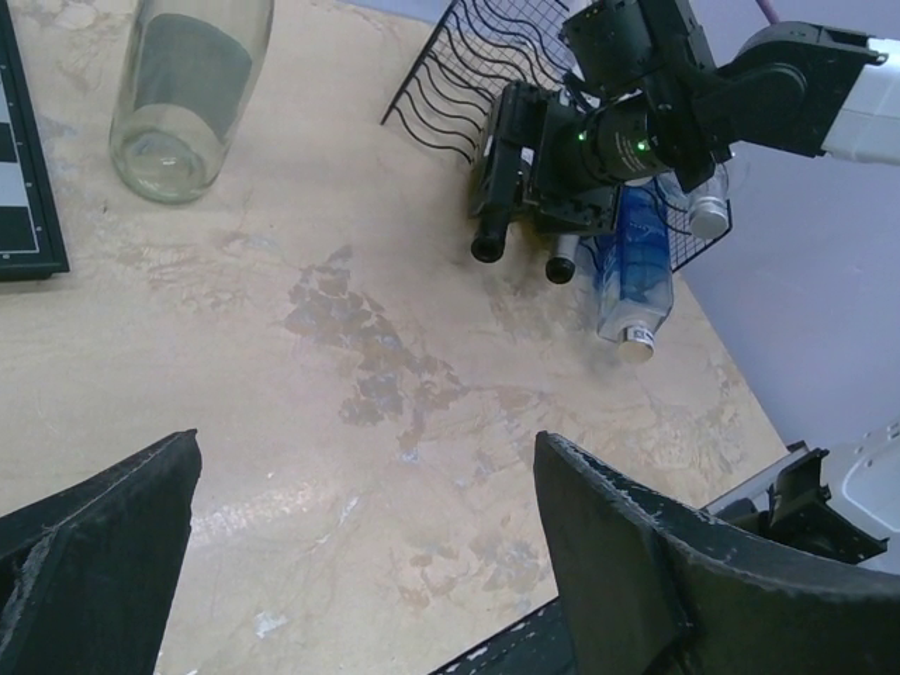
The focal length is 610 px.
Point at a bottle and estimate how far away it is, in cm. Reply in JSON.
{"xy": [201, 38], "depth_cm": 36.1}
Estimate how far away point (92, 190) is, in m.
0.44
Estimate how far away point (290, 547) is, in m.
0.39
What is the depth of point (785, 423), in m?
0.79
